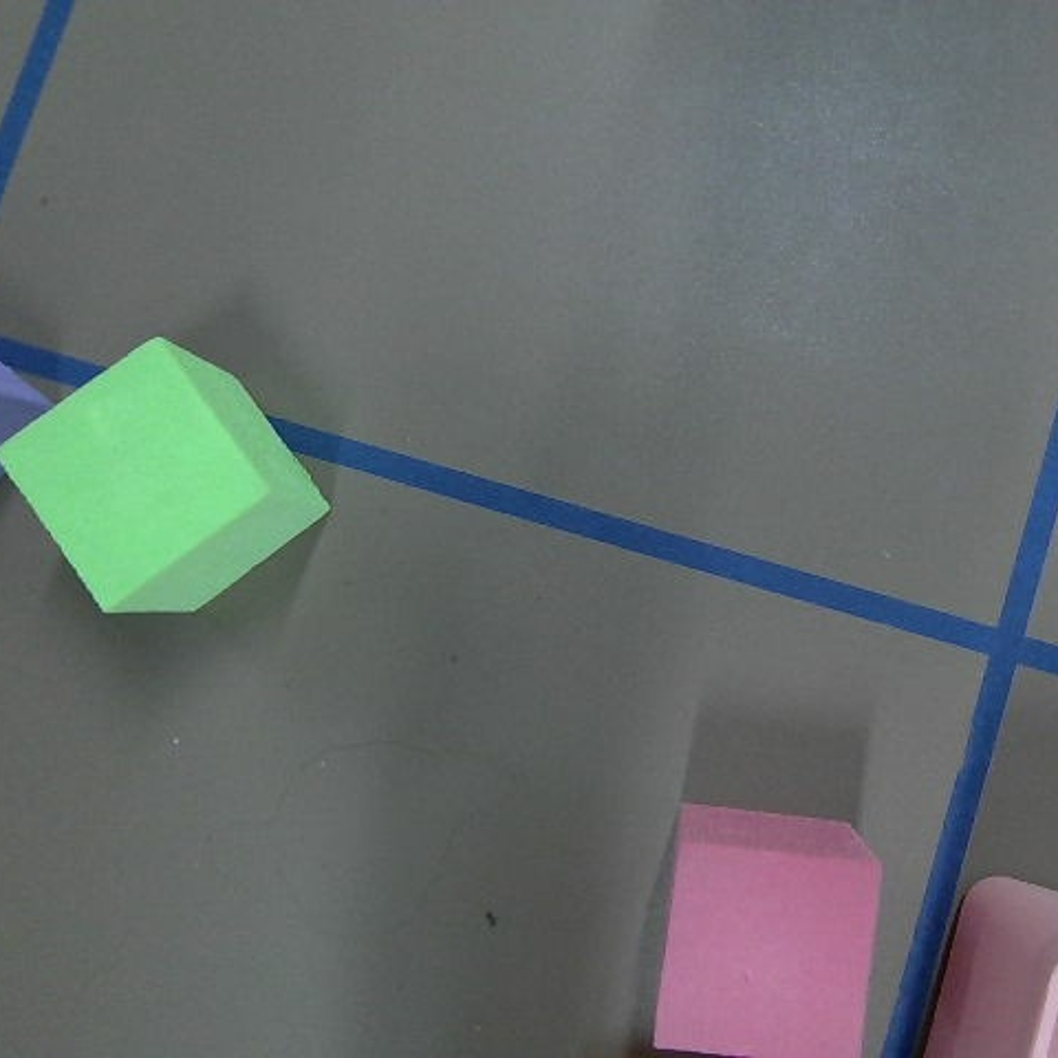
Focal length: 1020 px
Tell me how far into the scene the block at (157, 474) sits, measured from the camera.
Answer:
30 centimeters.
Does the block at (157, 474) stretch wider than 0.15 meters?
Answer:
No.
